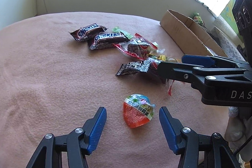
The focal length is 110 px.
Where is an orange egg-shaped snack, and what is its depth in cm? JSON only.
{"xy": [138, 113], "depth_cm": 12.4}
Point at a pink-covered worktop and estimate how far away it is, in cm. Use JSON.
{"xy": [46, 86], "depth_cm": 11.6}
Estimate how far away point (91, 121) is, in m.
0.085
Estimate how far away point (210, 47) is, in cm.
32.0
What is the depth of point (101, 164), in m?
0.091
